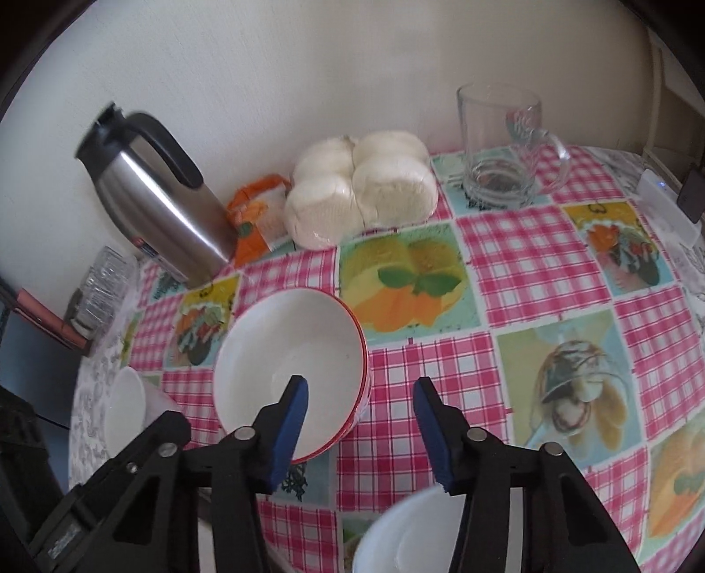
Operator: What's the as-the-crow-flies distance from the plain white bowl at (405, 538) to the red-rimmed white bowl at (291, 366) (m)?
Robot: 0.160 m
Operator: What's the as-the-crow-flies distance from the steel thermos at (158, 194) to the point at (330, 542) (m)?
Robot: 0.375 m
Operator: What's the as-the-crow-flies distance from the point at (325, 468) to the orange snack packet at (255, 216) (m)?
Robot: 0.266 m
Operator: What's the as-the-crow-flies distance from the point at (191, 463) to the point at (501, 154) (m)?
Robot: 0.307 m
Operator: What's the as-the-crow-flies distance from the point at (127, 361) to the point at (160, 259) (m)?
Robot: 0.205 m
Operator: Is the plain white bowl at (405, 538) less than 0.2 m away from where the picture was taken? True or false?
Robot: True
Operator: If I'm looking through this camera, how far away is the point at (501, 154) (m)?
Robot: 0.201 m
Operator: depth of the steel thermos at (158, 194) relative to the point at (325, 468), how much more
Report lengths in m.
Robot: 0.049 m
